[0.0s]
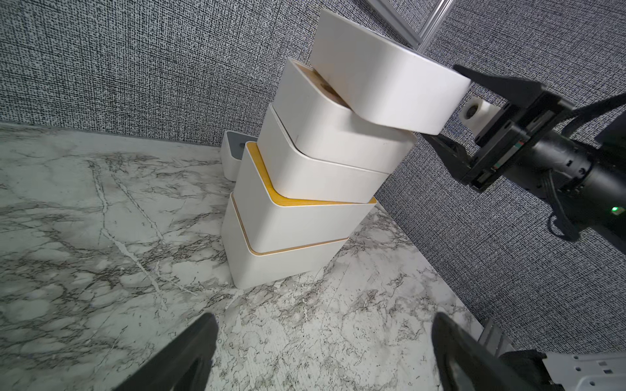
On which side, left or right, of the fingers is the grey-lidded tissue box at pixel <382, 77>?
I'd say right.
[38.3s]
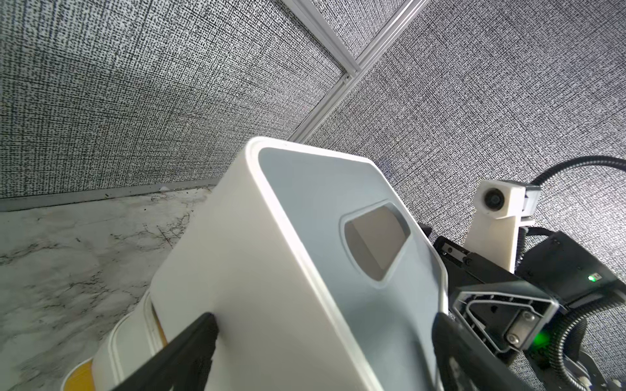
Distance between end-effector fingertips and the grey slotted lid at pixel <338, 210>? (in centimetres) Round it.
Close to 5 centimeters.
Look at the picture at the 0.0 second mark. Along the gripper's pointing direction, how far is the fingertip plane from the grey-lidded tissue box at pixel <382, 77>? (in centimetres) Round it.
About 14 centimeters.
